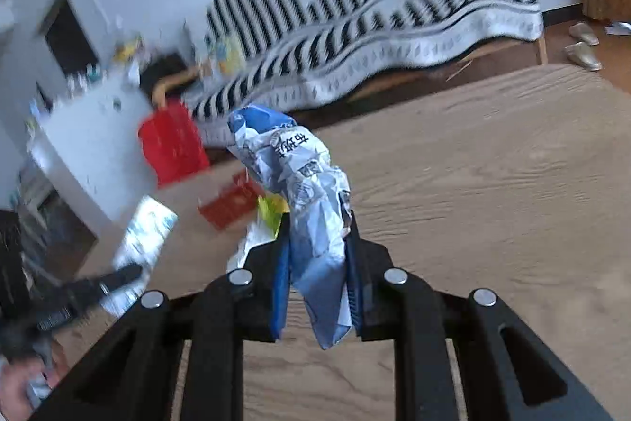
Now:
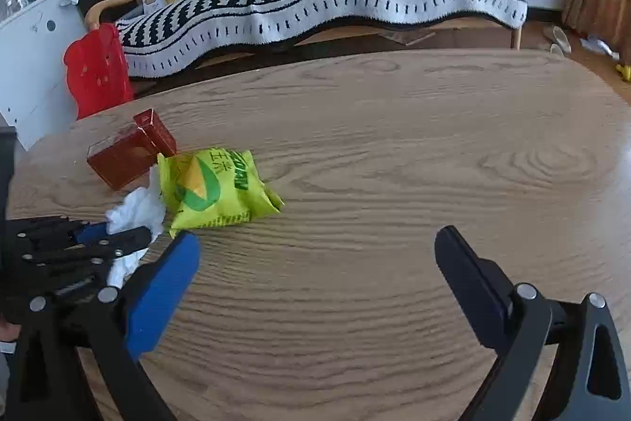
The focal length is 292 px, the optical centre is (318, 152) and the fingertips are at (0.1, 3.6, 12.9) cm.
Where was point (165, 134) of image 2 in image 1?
[257, 186]
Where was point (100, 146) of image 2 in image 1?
[207, 199]
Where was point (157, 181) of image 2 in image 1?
[261, 215]
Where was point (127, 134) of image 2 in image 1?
[229, 189]
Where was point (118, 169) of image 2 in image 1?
[224, 213]
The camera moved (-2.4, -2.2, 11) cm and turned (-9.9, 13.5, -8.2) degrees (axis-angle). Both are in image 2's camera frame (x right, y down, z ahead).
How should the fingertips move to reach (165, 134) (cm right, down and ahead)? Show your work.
Same point in image 1: (257, 186)
Lens distortion: too large to triangulate
Estimated depth ~ 27.1 cm
Right of the camera ~ -15.7 cm
Down from the camera ~ -1.8 cm
Offset = (right, down, depth) - fingertips = (-15.7, -1.8, 27.1) - (0.1, 3.6, 12.9) = (-15.8, -5.4, 14.2) cm
Between the fingers? no
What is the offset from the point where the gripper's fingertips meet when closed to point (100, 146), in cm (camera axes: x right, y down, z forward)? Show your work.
Same point in image 1: (207, 199)
Lens distortion: too large to triangulate
Estimated depth ~ 23.6 cm
Right of the camera ~ -22.2 cm
Down from the camera ~ -0.6 cm
Offset = (right, down, depth) - fingertips = (-22.2, -0.6, 23.6) - (0.1, 3.6, 12.9) = (-22.3, -4.2, 10.7) cm
Between the fingers? no
